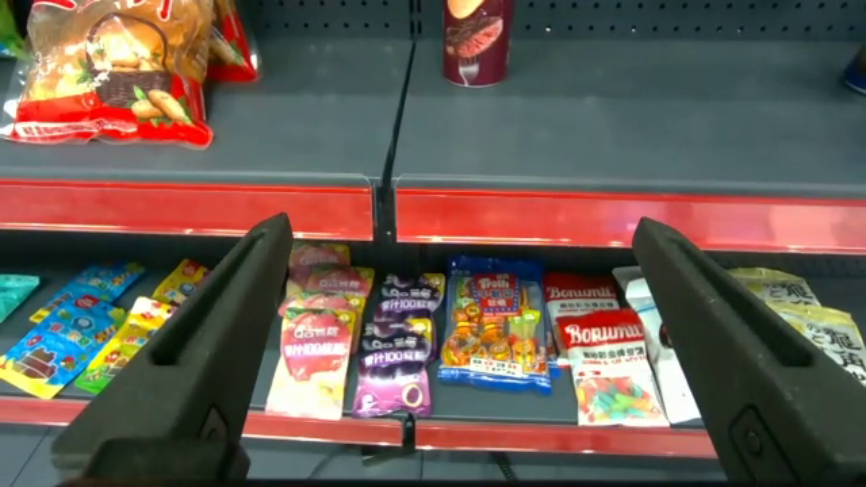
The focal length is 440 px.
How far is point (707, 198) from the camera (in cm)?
30.3
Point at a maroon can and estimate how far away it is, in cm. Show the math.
Location: (489, 33)
Edge pixels: (444, 43), (509, 43)
Span in the image = 509 − 444 = 65 px
True span ≈ 6.0 cm
Distance from the camera = focal length × true span / span in the image = 440 × 6.0 / 65 = 40.6 cm
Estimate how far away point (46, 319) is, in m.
0.763
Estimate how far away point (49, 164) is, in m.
0.351
